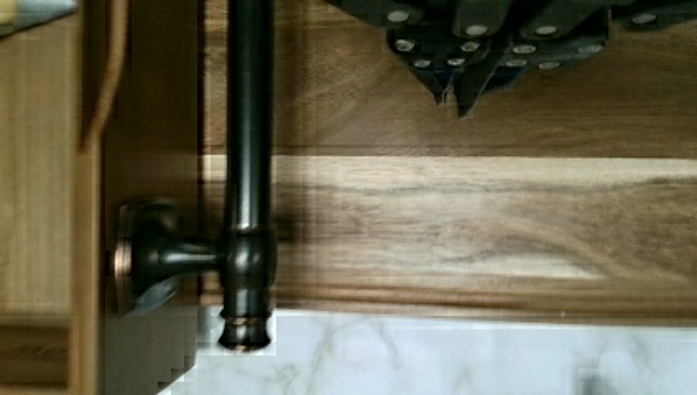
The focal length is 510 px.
distance from camera to point (71, 88)? (in millimeters) Number only.
Answer:
300
Check which of point (130, 37) and point (306, 269) is farther from the camera.
Answer:
point (306, 269)
Tell me: point (267, 257) or point (360, 112), which is nearer the camera?
Answer:
point (267, 257)
What is the distance between the camera and point (48, 81)? (in millimeters) Number only.
Answer:
302
What distance is point (71, 124) from the camera at? (in millimeters) Number only.
Answer:
300
Estimate the real-world distance between point (306, 269) and point (71, 88). (in millimeters) Number only.
Answer:
175
